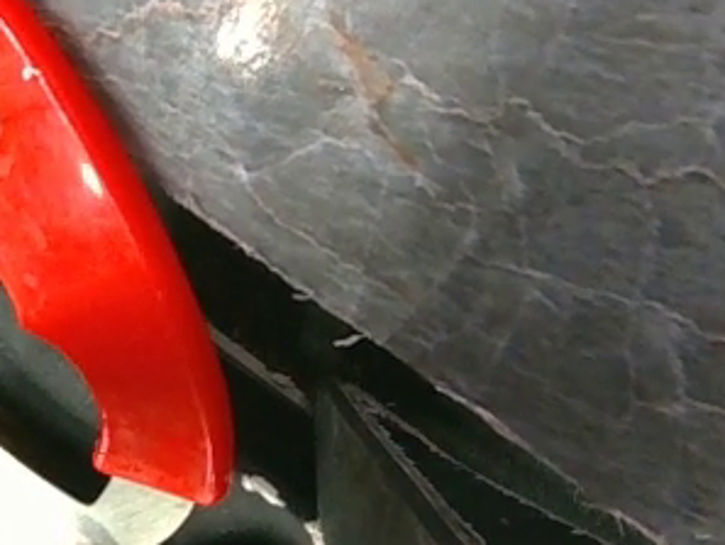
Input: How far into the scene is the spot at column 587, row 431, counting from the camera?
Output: Approximately 0.127 meters.
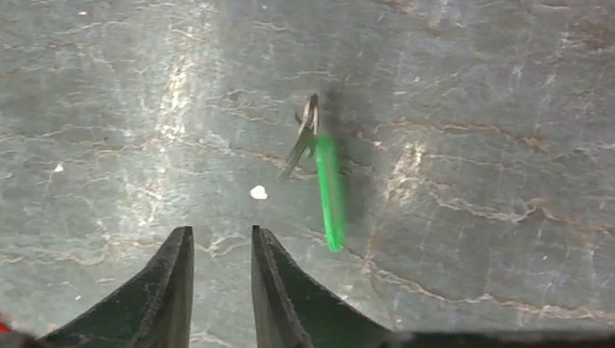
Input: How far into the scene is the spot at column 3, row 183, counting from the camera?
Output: Approximately 0.240 meters.
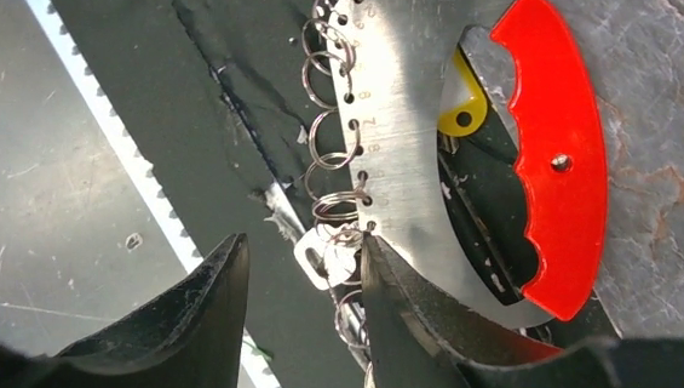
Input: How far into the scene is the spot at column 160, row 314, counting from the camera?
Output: Approximately 0.088 meters.
